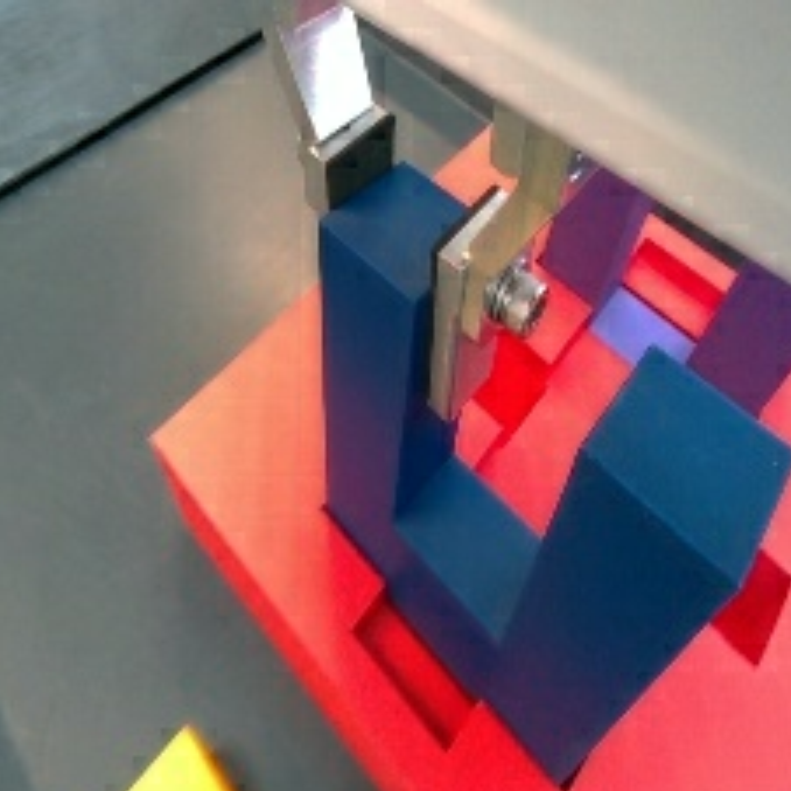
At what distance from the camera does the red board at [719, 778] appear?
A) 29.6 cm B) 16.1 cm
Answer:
B)
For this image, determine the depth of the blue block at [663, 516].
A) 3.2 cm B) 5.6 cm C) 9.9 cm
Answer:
C)
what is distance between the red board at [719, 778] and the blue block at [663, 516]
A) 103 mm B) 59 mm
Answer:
A)
